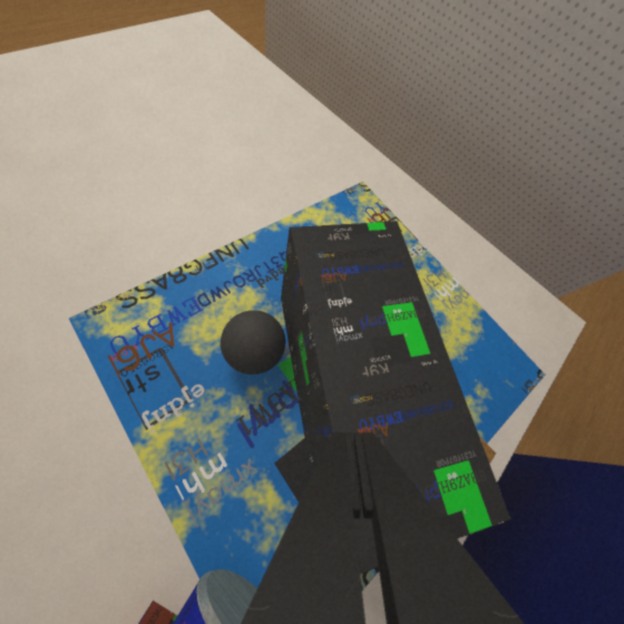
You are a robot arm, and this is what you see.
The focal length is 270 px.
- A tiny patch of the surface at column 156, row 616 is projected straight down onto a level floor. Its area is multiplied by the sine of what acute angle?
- approx. 0 deg
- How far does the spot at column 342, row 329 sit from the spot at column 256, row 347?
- approx. 0.096 m
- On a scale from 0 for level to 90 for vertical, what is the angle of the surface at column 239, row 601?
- approx. 90 deg
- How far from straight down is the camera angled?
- approx. 24 deg
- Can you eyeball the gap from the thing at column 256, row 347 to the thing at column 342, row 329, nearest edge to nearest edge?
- approx. 0.006 m
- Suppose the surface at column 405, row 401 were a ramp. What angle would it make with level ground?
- approx. 0 deg
